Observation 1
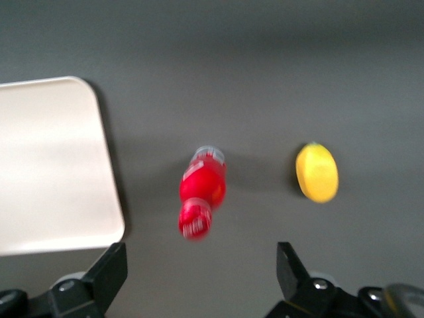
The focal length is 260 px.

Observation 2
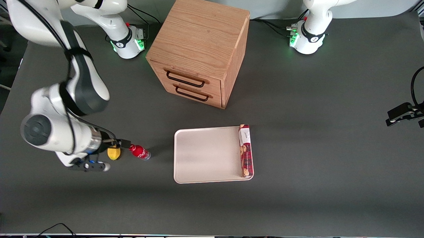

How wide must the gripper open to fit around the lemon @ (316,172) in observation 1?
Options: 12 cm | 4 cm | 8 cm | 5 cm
5 cm
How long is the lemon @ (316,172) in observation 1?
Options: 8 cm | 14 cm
8 cm
